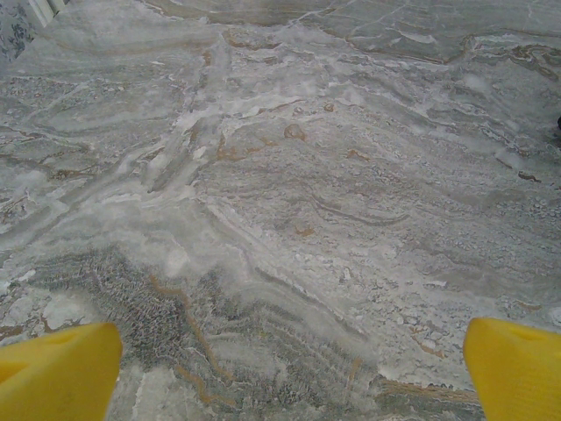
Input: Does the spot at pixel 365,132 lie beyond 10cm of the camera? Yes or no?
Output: Yes
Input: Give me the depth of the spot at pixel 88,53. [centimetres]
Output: Roughly 28.5cm
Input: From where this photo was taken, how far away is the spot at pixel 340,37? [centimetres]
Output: Roughly 28.9cm
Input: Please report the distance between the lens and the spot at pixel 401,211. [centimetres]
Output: Roughly 18.4cm
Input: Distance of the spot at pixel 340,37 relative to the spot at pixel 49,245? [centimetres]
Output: Roughly 26.1cm
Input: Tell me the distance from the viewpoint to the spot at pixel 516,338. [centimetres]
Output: Roughly 7.5cm
